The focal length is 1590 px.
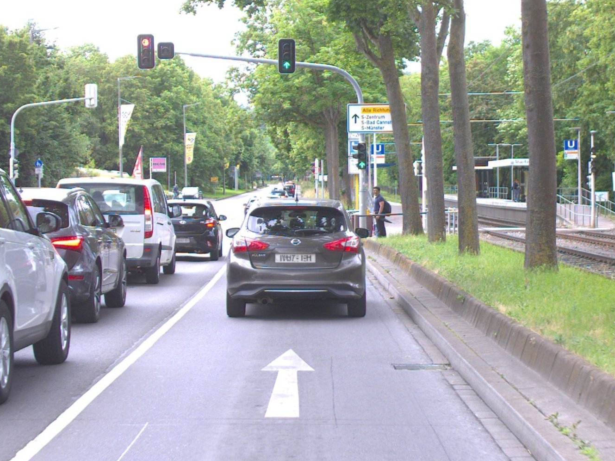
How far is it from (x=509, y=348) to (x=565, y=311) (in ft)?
2.07

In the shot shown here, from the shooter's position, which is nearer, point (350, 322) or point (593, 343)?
point (593, 343)

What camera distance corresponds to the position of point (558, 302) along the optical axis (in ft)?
53.2

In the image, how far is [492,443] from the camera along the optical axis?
9.85 metres

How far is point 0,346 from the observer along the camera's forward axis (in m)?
11.3

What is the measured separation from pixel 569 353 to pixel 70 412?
3.65 meters

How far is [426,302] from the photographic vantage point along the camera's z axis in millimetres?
21346

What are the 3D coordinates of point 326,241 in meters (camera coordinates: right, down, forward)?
(0.22, 0.14, 19.06)

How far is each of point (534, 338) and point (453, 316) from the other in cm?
515

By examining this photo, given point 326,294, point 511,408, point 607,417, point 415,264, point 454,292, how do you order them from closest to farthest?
point 607,417 → point 511,408 → point 326,294 → point 454,292 → point 415,264

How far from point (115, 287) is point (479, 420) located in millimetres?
9661

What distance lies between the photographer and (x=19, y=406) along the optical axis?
11629mm

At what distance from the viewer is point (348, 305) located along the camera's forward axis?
775 inches

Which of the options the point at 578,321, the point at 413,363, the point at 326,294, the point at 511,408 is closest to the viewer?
the point at 511,408

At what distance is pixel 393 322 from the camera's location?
19675 mm

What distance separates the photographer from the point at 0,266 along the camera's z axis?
1138cm

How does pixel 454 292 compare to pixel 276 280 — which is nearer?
pixel 276 280

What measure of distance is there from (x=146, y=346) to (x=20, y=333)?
4685mm

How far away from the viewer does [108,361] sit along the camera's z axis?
1466 cm

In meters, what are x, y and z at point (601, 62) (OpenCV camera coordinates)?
(14.64, -8.32, 78.57)

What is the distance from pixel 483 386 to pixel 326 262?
6447 millimetres

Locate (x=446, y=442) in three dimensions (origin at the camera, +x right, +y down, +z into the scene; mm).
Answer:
(862, 1312, 9859)

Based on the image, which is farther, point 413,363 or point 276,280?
point 276,280
